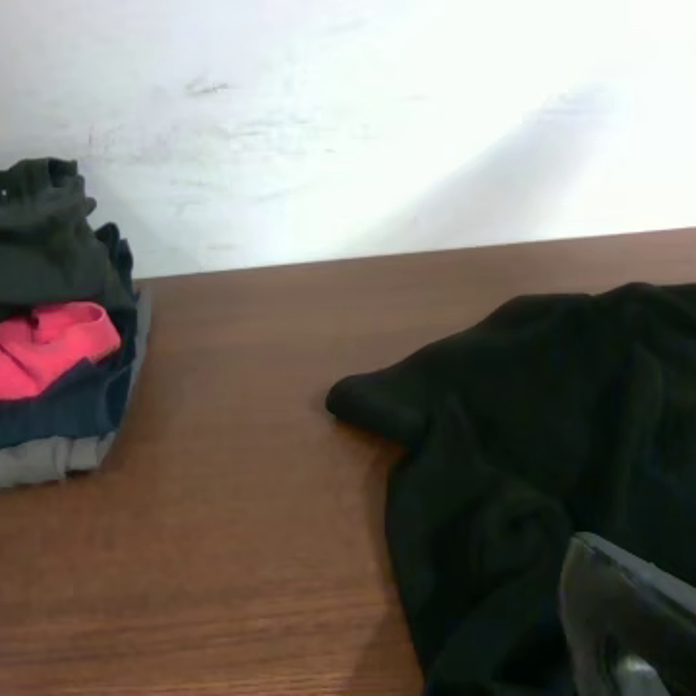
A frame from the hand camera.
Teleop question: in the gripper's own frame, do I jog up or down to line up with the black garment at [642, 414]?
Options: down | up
down
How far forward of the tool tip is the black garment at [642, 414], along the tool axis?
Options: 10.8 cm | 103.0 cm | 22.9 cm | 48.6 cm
22.9 cm
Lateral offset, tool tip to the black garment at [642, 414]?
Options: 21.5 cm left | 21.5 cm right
21.5 cm right
